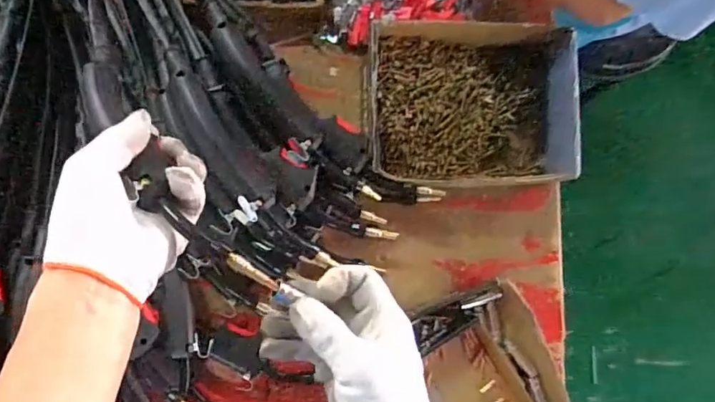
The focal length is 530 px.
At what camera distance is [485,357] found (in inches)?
25.21

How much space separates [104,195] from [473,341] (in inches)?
18.09

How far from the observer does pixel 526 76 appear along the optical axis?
0.724 m

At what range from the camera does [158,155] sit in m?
0.413

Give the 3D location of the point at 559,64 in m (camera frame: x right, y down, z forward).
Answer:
(0.245, -0.165, 0.707)

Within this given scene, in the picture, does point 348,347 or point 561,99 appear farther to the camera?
point 561,99

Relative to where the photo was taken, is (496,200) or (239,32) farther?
(496,200)

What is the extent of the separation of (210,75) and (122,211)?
0.855 feet

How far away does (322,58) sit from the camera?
2.287ft

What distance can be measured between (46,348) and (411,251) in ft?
1.540

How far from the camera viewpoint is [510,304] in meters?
0.664

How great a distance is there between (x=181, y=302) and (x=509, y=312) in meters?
0.396

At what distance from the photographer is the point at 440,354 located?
64.3 centimetres

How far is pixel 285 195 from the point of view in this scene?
56.1 centimetres

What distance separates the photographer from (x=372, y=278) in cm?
39.0

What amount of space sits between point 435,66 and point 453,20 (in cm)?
6.6

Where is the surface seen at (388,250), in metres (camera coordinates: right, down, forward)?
(0.038, 0.064, 0.684)

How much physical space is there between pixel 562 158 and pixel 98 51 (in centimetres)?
53.3

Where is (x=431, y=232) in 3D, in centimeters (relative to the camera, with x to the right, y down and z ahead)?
(9.6, 4.3, 71.5)

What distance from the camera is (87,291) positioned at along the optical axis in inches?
12.51

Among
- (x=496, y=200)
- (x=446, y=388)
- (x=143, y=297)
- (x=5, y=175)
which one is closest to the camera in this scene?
(x=143, y=297)

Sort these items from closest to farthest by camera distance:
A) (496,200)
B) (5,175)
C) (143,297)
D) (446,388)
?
(143,297)
(5,175)
(446,388)
(496,200)
